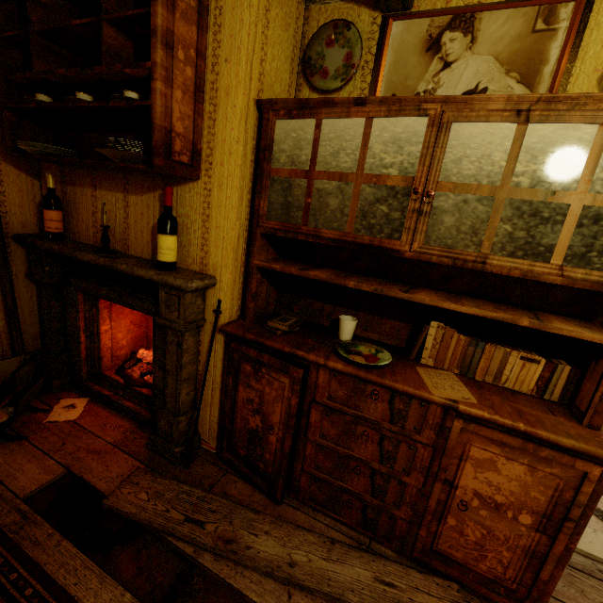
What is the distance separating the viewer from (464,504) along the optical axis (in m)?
1.40

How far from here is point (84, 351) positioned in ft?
8.09

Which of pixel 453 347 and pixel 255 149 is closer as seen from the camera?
pixel 453 347

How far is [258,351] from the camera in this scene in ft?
5.52

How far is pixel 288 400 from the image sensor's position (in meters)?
1.62

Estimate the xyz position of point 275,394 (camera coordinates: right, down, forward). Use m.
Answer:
(-0.14, 0.51, 1.67)

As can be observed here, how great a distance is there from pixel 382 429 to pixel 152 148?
1.77 metres

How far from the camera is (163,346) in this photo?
202 centimetres

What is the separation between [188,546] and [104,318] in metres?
1.80

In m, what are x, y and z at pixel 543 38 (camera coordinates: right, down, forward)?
(1.15, -1.26, 1.44)

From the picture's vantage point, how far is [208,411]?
2039mm

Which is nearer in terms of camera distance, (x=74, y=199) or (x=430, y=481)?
(x=430, y=481)

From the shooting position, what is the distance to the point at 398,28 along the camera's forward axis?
167cm

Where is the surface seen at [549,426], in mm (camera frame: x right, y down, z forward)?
(1027, 516, 1247)

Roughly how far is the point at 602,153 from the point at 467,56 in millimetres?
898

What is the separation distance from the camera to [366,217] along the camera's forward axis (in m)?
1.45

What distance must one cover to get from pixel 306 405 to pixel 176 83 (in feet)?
5.79

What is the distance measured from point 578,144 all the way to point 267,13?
1550mm

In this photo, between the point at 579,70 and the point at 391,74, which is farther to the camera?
the point at 391,74

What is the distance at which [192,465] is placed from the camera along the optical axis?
1961mm

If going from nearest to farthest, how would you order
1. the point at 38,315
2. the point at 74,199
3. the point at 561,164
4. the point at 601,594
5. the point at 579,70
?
the point at 561,164 → the point at 579,70 → the point at 601,594 → the point at 74,199 → the point at 38,315

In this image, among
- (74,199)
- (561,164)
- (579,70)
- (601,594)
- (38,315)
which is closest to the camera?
(561,164)

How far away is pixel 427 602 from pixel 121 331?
9.03 ft
